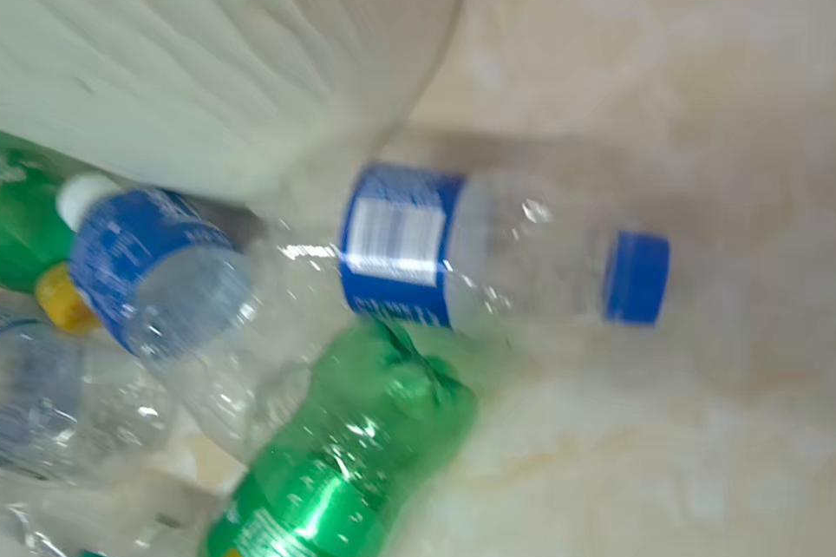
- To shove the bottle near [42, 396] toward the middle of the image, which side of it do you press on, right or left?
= left
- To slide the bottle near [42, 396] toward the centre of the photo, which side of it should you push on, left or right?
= left
